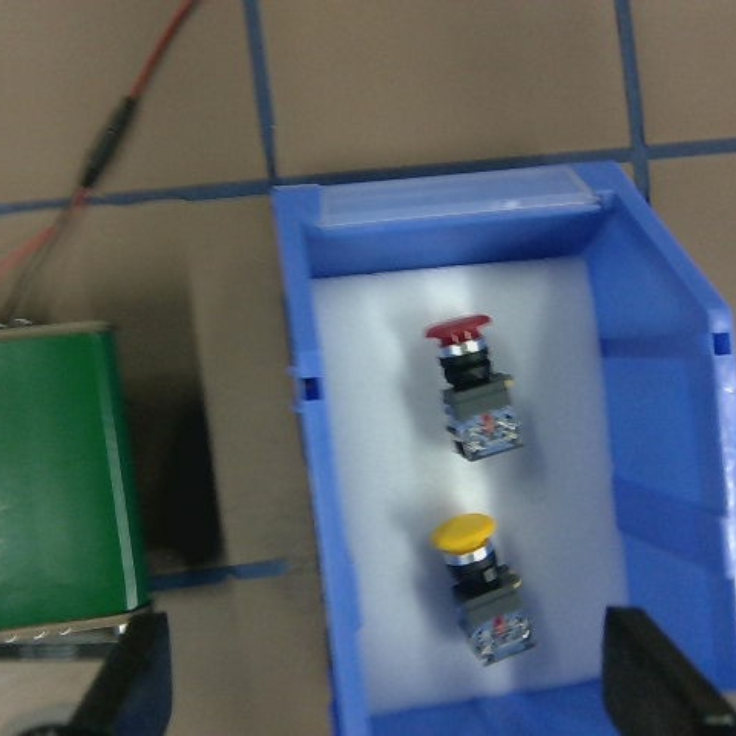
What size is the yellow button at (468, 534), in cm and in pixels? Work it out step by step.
True span ~ 3.5 cm
Endpoints: (431, 534), (491, 534)
Apparent span = 491 - 431 = 60 px
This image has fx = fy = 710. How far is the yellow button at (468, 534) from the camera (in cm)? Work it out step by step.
Depth = focal length * true span / apparent span = 710 * 3.5 / 60 = 41.4 cm
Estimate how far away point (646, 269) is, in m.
0.372
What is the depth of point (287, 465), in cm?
45.1
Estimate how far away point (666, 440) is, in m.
0.373
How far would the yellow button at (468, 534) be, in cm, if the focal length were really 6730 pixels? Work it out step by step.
Depth = focal length * true span / apparent span = 6730 * 3.5 / 60 = 392.6 cm
